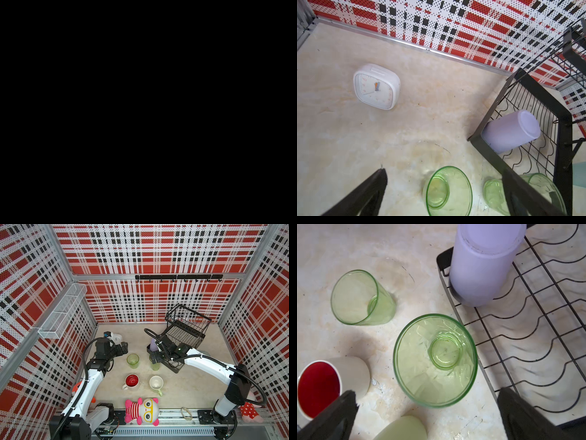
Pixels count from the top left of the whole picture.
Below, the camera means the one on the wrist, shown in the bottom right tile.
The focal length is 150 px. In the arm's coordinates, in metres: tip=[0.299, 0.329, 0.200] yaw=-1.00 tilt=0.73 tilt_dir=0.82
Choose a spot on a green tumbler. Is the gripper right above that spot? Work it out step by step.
Green tumbler: at (435, 361)
Going straight down, the gripper lands at: (448, 371)
Error right in the image ≈ -0.023 m
Error up in the image ≈ 0.016 m
Image right, in the arm's axes = (cos(yaw), sin(yaw)) = (cos(-1.00), sin(-1.00)) = (0.540, -0.841)
Image up, in the arm's axes = (-sin(yaw), cos(yaw)) = (0.841, 0.540)
Move = error right × image right + error up × image up = -0.023 × (0.540, -0.841) + 0.016 × (0.841, 0.540) = (0.001, 0.028) m
Target = tip + move = (0.299, 0.329) + (0.001, 0.028) = (0.300, 0.357) m
Length of the move = √(0.001² + 0.028²) = 0.028 m
Lined up (within 0.02 m)? 0.028 ≥ 0.02, so no
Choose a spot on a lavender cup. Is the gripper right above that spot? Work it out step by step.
Lavender cup: at (485, 251)
Going straight down, the gripper lands at: (448, 371)
Error right in the image ≈ 0.051 m
Error up in the image ≈ 0.111 m
Image right, in the arm's axes = (cos(yaw), sin(yaw)) = (cos(-1.00), sin(-1.00)) = (0.540, -0.841)
Image up, in the arm's axes = (-sin(yaw), cos(yaw)) = (0.841, 0.540)
Move = error right × image right + error up × image up = 0.051 × (0.540, -0.841) + 0.111 × (0.841, 0.540) = (0.121, 0.017) m
Target = tip + move = (0.299, 0.329) + (0.121, 0.017) = (0.420, 0.346) m
Length of the move = √(0.121² + 0.017²) = 0.122 m
Lined up (within 0.02 m)? 0.122 ≥ 0.02, so no
